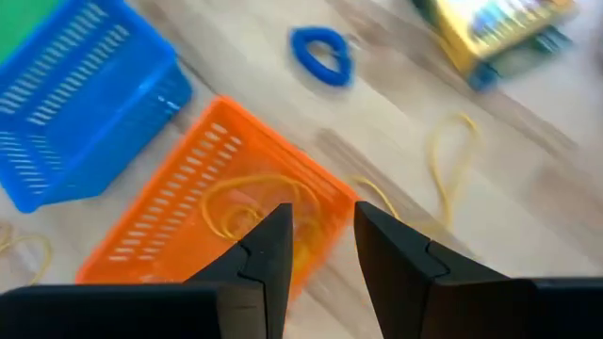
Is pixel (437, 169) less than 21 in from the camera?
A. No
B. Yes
B.
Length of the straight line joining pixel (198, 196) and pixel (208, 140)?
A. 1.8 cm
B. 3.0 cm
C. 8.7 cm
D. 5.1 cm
D.
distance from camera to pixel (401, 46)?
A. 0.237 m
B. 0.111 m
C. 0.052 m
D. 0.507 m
A.
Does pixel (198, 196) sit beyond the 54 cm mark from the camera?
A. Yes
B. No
B.
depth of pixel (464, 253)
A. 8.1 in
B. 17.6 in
A.
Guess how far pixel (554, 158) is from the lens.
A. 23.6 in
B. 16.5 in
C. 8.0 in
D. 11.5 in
C.
